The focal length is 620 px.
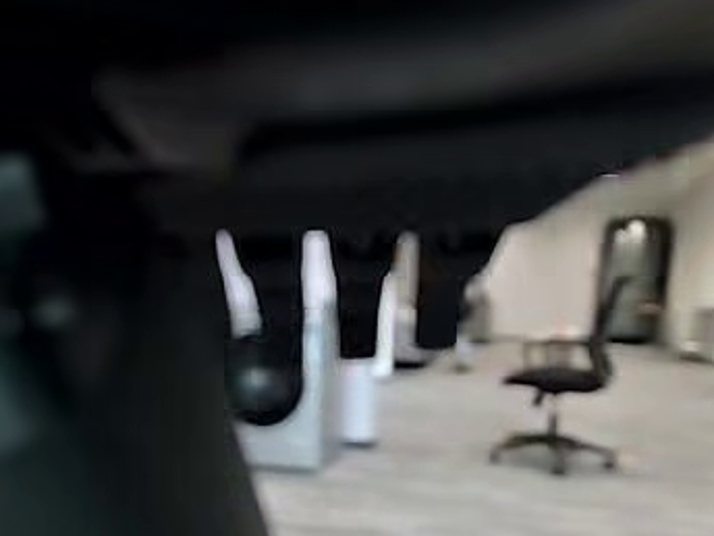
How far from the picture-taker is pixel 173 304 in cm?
7.1

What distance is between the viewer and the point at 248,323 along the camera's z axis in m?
0.106

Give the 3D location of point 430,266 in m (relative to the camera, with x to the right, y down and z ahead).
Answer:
(0.012, 0.000, 0.106)

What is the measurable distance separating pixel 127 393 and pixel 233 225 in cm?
2.2

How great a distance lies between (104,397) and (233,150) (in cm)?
2.9

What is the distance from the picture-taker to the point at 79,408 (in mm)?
62

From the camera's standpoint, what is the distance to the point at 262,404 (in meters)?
0.144

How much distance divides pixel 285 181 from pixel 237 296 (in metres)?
0.037

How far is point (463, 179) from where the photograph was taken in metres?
0.067

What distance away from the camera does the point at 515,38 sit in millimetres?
53

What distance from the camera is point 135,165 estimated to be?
63 mm

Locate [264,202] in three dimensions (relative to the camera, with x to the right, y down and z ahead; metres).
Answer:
(-0.010, -0.007, 0.069)

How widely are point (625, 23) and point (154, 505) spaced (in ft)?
0.211

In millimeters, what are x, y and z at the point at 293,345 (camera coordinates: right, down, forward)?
(-12, 15, 119)

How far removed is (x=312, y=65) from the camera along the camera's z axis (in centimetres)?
5.4

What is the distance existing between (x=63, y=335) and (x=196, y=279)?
0.057 ft

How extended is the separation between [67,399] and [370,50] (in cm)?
4.4

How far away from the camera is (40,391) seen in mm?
60
